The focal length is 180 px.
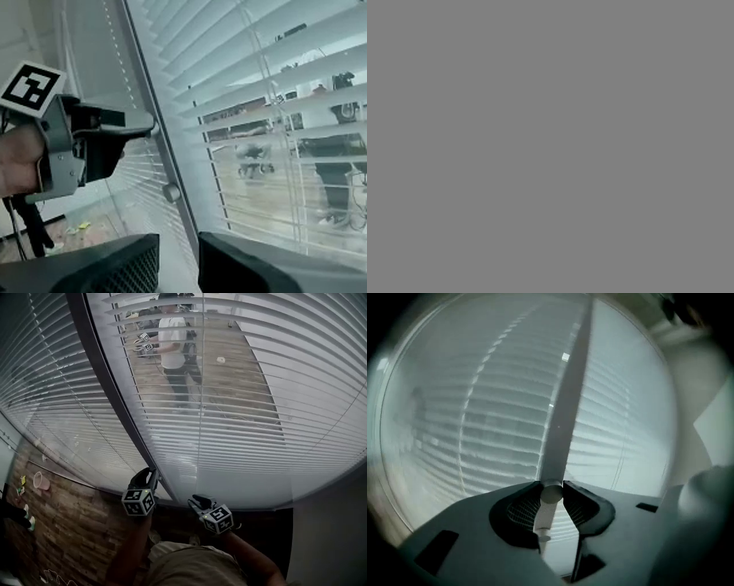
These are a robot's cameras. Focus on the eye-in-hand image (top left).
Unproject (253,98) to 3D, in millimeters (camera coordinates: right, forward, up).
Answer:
(69, 170, 48)

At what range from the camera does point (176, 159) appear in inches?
11.18

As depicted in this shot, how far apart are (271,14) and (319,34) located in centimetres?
4.5

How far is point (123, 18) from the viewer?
26.4 centimetres

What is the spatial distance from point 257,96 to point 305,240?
15.7 centimetres

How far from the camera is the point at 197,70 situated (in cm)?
21.7

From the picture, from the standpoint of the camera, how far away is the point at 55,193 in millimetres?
180

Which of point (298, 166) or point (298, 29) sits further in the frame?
point (298, 166)

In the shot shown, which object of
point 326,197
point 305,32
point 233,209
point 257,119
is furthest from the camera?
point 233,209

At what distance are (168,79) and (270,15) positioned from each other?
17.0 centimetres

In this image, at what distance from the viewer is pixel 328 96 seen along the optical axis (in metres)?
0.11

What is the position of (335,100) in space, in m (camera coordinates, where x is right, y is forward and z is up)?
(0.111, 0.109, 0.033)

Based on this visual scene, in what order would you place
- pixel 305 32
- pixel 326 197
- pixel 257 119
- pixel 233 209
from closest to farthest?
pixel 305 32 → pixel 326 197 → pixel 257 119 → pixel 233 209

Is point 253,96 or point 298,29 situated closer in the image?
point 298,29

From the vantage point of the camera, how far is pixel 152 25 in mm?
252

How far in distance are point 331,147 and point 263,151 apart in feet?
0.22

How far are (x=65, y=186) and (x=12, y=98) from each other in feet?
0.39

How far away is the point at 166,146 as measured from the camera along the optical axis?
0.927ft

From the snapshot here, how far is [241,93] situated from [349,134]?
10.5 cm

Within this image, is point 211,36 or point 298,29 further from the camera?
point 211,36

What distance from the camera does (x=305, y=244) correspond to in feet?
0.52

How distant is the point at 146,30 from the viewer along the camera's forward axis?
0.26m

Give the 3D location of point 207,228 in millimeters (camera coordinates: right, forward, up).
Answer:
(42, 289, -138)
